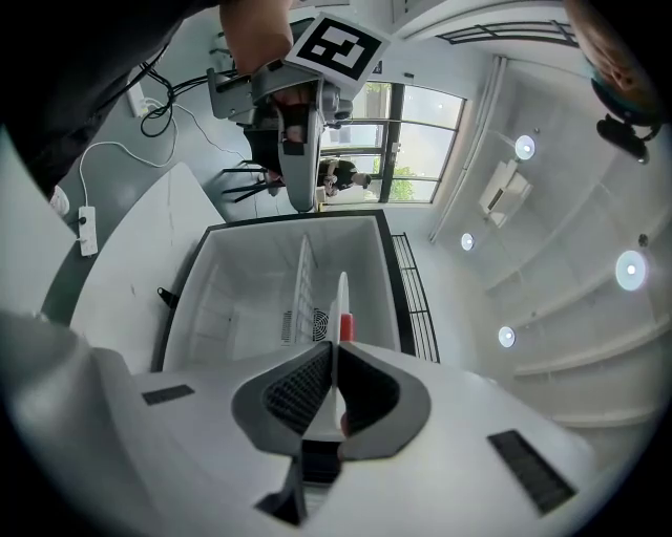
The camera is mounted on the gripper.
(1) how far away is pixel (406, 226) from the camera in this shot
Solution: About 17.6 feet
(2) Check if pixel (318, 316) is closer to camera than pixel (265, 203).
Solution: Yes
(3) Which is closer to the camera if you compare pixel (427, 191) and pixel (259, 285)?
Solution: Pixel (259, 285)
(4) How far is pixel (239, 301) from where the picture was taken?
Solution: About 1.5 feet
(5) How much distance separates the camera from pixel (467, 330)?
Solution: About 11.9 feet
